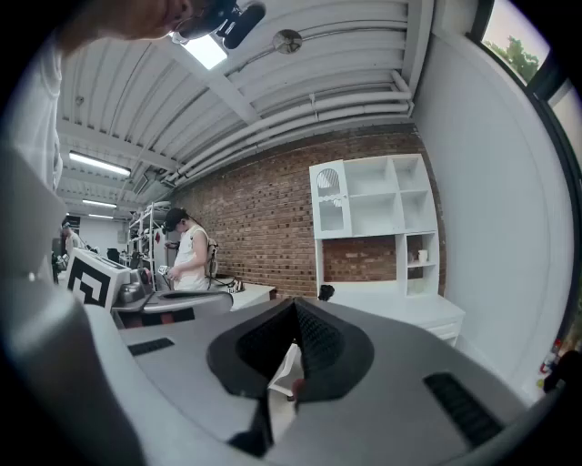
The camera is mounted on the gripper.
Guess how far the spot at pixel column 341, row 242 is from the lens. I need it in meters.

1.33m.

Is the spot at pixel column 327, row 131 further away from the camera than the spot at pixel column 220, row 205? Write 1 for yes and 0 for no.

0

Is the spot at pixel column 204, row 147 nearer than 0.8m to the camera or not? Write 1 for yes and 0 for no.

0

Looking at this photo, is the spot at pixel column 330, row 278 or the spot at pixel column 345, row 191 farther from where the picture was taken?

The spot at pixel column 330, row 278.

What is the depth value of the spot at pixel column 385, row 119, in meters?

1.21m.

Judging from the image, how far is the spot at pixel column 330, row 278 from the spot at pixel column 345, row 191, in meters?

0.86m.

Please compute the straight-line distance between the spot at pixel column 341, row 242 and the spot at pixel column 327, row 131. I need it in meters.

1.36m.

